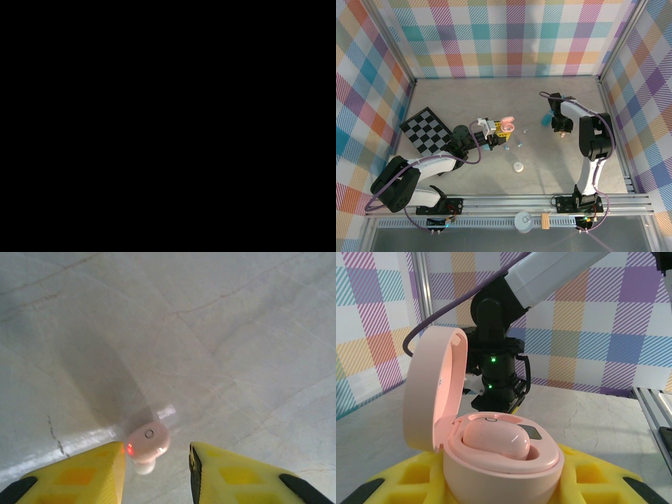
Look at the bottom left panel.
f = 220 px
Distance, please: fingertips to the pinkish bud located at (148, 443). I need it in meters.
0.015 m
